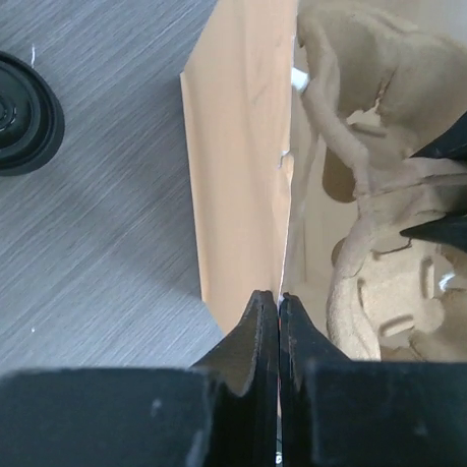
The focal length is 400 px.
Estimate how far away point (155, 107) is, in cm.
35.4
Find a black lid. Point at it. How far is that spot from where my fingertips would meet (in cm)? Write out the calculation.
Where the fingertips would meet: at (274, 295), depth ≈ 14.9 cm
Black lid: at (10, 114), depth ≈ 28.1 cm
Forward = object depth - fingertip depth = 28.1 - 14.9 = 13.2 cm
Right of the fingertips ≈ -19.1 cm
Down from the fingertips ≈ -11.2 cm
Total distance = √(forward² + right² + down²) = √(13.2² + (-19.1)² + (-11.2)²) = 25.8 cm
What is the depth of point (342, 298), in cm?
12.2
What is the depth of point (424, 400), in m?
0.032
